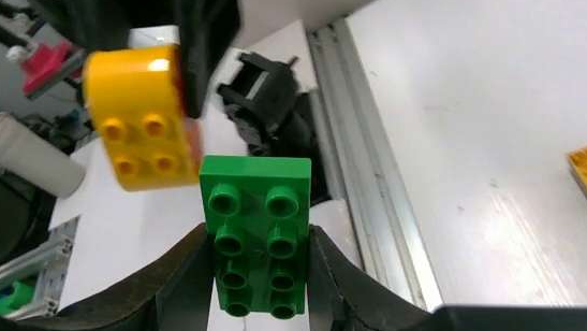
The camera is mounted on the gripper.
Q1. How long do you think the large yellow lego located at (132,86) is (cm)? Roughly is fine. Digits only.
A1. 6

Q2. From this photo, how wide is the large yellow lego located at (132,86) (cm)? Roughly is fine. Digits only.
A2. 3

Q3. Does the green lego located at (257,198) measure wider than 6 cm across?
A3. no

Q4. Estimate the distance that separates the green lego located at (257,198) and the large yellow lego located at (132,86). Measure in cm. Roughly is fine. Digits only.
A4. 7

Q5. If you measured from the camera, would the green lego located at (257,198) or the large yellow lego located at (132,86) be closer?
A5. green lego

